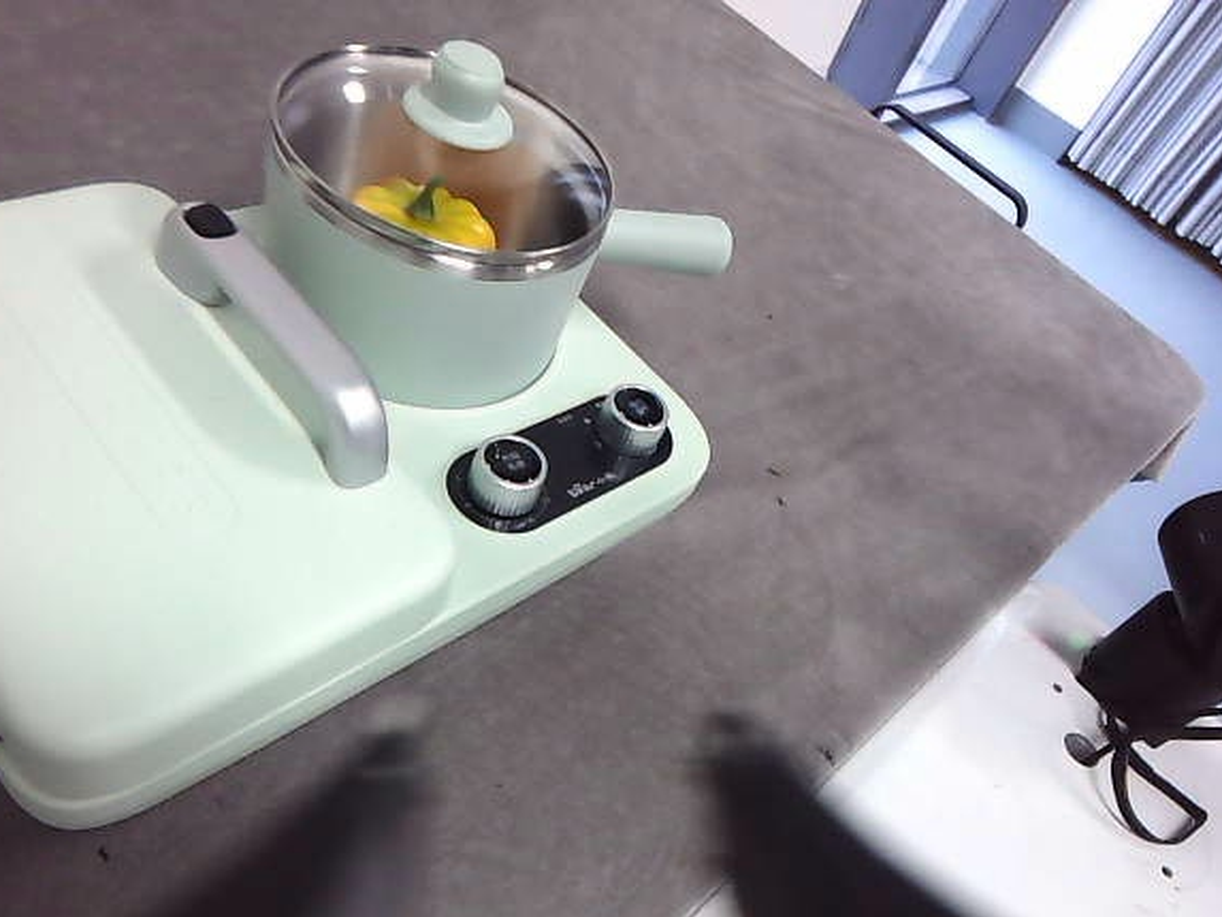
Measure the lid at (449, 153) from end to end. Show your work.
Actual size ≈ 15.4 cm
Endpoints: (275, 95), (608, 207)
Size in the image = √((608 − 275)² + (207 − 95)²) = 351 px
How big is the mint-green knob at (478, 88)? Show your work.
Actual size ≈ 4.3 cm
Endpoints: (440, 140), (500, 60)
Size in the image = √((500 − 440)² + (140 − 60)²) = 100 px
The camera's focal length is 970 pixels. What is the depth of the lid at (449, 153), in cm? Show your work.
Distance = focal length × actual size ÷ size in the image = 970 × 15.4 ÷ 351 = 42.6 cm
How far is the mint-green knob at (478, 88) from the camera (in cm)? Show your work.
Distance = focal length × actual size ÷ size in the image = 970 × 4.3 ÷ 100 = 41.7 cm
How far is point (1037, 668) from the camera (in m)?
0.554
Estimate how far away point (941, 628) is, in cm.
55.3
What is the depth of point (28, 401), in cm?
35.3
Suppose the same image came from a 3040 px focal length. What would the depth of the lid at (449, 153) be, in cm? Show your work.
Distance = focal length × actual size ÷ size in the image = 3040 × 15.4 ÷ 351 = 133.4 cm
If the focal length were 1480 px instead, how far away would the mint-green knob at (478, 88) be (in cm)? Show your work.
Distance = focal length × actual size ÷ size in the image = 1480 × 4.3 ÷ 100 = 63.6 cm
